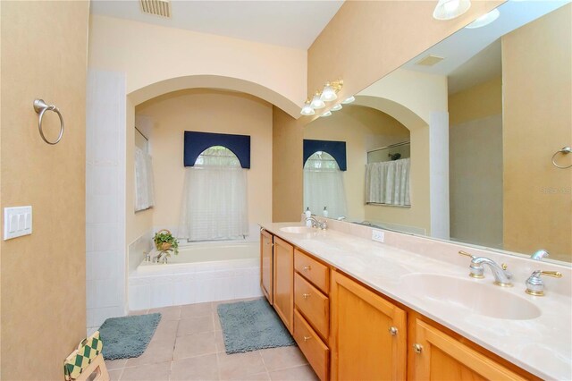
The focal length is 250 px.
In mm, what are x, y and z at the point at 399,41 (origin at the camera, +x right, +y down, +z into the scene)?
(723, -952, 1588)

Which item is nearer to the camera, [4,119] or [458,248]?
[4,119]

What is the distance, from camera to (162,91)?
2.71 metres

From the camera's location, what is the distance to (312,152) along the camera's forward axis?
108 inches

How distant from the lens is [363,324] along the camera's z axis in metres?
1.04

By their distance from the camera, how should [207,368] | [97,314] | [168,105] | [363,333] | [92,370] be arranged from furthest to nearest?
[168,105], [97,314], [207,368], [92,370], [363,333]

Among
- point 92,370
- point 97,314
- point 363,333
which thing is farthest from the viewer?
point 97,314

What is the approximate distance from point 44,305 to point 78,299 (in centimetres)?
34

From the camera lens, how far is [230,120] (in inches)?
158

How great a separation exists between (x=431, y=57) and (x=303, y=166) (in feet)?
5.42

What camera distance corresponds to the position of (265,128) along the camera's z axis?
4199 millimetres

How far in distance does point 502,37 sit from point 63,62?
1971mm

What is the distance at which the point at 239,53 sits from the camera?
270cm

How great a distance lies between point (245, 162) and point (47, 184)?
3022 millimetres

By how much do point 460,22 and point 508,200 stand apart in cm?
88

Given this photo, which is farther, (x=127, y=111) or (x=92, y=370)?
(x=127, y=111)

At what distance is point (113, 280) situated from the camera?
2350mm

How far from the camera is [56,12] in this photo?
108 cm

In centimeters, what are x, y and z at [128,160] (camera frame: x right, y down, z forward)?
(-157, -30, 247)

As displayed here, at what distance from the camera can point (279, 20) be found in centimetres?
239

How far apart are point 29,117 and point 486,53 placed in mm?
1917

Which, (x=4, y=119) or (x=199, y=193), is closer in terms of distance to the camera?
(x=4, y=119)

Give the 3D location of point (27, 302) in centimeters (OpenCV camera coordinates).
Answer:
(-94, 41, 90)
